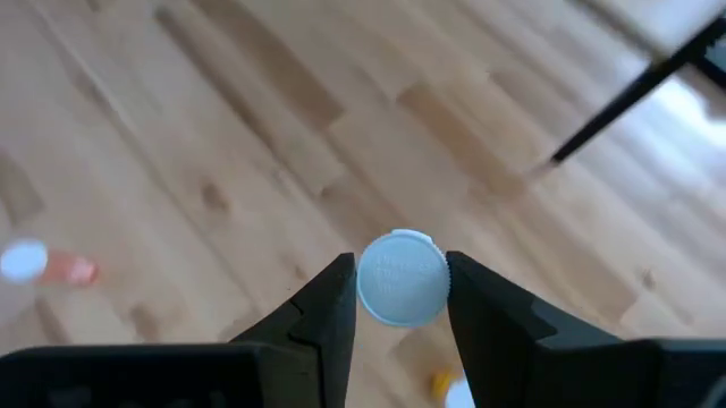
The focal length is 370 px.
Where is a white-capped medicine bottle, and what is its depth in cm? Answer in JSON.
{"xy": [402, 279], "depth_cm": 9.8}
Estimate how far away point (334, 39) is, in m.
0.39
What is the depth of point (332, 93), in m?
0.37
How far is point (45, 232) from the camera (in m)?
0.32
